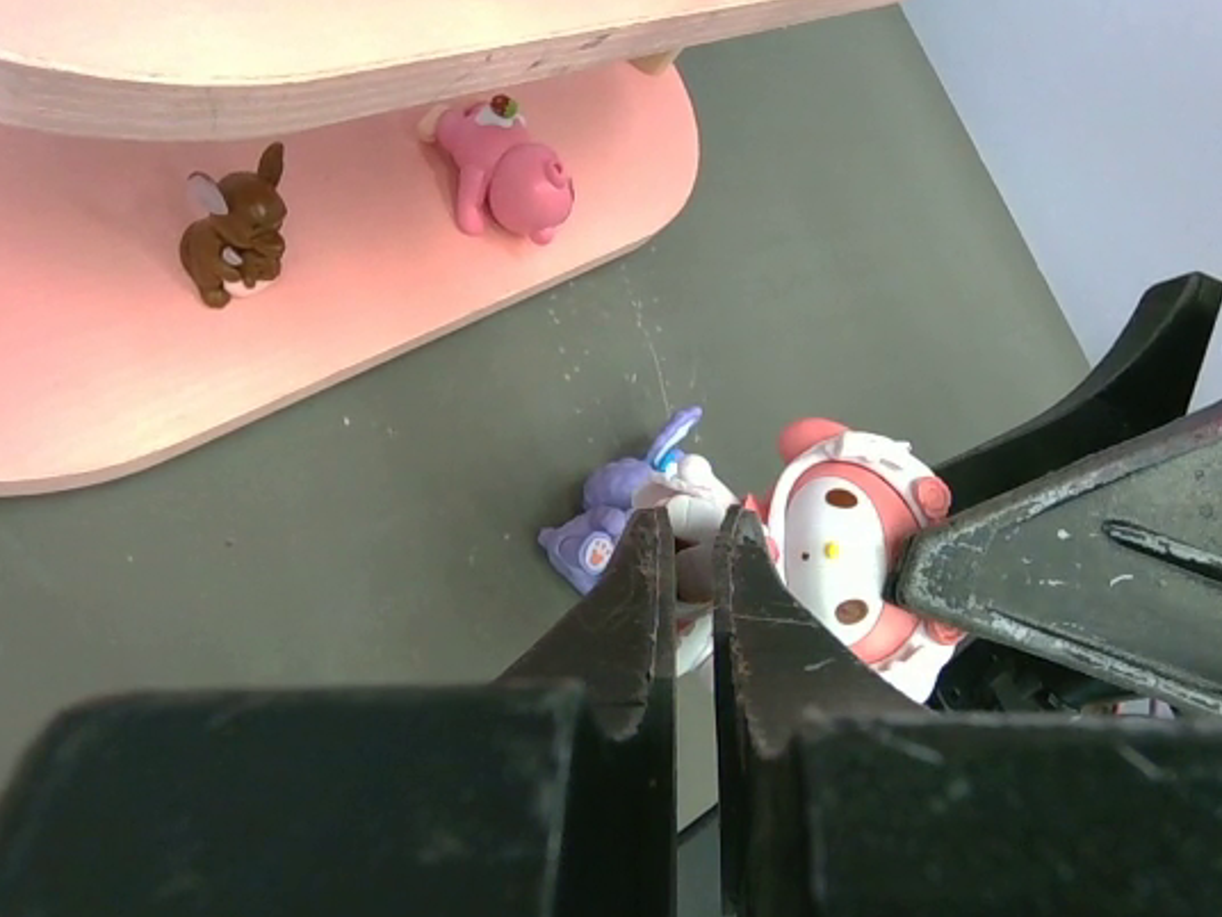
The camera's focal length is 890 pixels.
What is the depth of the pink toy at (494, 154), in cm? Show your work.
True span ~ 5.2 cm
Opposite edges: (475, 106), (527, 235)
Apparent span = sqrt((527 - 475)**2 + (235 - 106)**2) = 139 px
Distance = focal length * true span / apparent span = 890 * 5.2 / 139 = 33.3 cm
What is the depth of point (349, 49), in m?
0.144
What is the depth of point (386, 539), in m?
0.316
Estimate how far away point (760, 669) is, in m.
0.082
